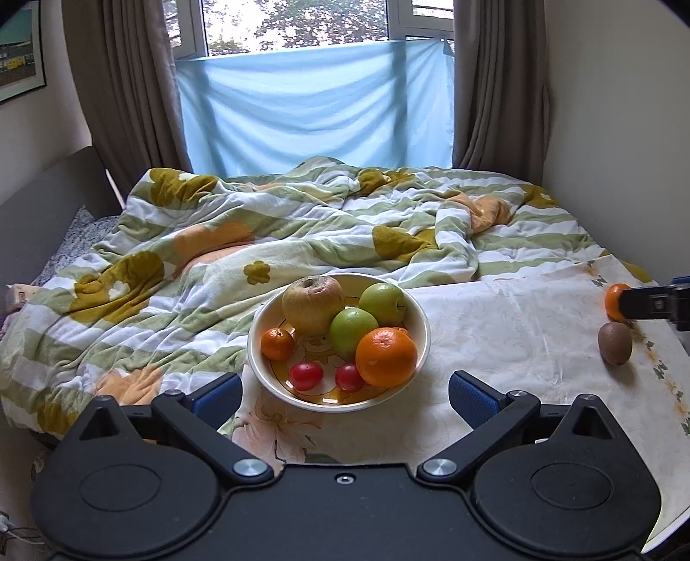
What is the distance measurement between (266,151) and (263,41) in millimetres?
553

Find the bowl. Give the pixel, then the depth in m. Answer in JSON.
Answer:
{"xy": [425, 332], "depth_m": 0.329}

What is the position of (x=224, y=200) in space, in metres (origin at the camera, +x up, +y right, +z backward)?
(0.296, -0.353, -0.862)

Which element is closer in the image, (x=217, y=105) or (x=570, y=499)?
(x=570, y=499)

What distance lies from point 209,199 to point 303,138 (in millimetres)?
698

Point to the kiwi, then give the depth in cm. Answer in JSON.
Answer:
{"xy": [616, 343], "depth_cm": 28.9}

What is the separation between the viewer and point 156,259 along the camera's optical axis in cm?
78.4

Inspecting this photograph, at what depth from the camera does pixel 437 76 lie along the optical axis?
3.898 feet

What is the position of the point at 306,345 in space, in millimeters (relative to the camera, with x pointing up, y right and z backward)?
(-49, -44, -364)

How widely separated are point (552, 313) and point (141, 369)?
0.77m

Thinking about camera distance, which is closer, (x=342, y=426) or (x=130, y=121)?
(x=342, y=426)

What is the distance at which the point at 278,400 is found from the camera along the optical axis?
1.026 feet

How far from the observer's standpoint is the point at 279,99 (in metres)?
1.23

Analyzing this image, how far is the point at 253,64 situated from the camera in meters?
1.10

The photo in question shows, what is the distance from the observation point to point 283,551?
40mm

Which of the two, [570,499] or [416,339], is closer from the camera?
[570,499]

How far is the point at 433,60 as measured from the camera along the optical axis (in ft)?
3.72

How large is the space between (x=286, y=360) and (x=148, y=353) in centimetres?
46.2

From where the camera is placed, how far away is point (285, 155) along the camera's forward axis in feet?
4.60
